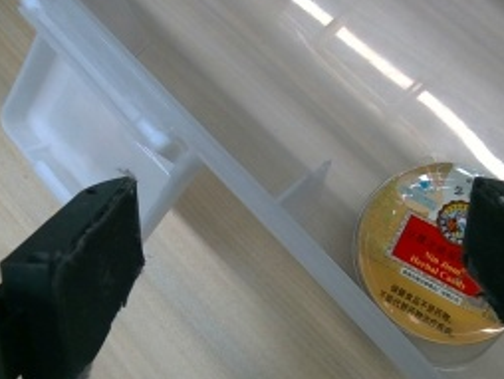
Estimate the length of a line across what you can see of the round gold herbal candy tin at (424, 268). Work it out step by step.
Actual span ≈ 6.4 cm
Endpoints: (409, 171), (437, 342)
Span in the image = sqrt((437 - 409)^2 + (342 - 171)^2) = 173 px
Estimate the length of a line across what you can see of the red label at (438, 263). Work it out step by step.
Actual span ≈ 1.4 cm
Endpoints: (432, 275), (450, 243)
Span in the image = sqrt((450 - 432)^2 + (275 - 243)^2) = 37 px
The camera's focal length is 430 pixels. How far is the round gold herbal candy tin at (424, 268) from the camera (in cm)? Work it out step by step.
Distance from the camera = focal length * actual span / span in the image = 430 * 6.4 / 173 = 15.9 cm
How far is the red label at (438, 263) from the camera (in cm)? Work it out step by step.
Distance from the camera = focal length * actual span / span in the image = 430 * 1.4 / 37 = 16.3 cm
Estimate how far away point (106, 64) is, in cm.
10.7
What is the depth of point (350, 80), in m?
0.211
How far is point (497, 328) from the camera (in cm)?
15.6
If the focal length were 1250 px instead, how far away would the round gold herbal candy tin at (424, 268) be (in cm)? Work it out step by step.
Distance from the camera = focal length * actual span / span in the image = 1250 * 6.4 / 173 = 46.2 cm
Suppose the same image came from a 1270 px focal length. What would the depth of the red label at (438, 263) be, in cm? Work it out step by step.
Distance from the camera = focal length * actual span / span in the image = 1270 * 1.4 / 37 = 48.1 cm
